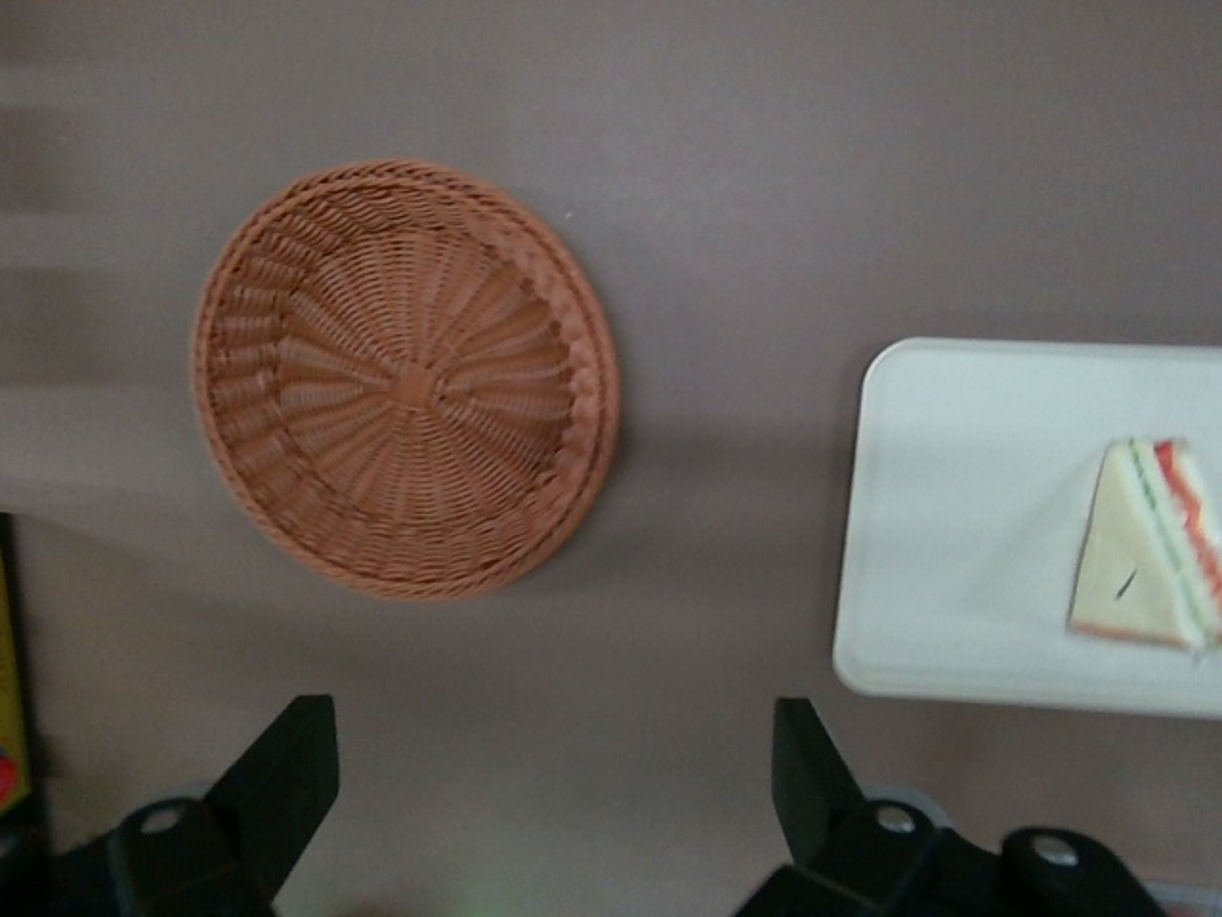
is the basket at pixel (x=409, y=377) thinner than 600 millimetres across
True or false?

true

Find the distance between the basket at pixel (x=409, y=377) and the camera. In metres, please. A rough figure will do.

0.53 metres

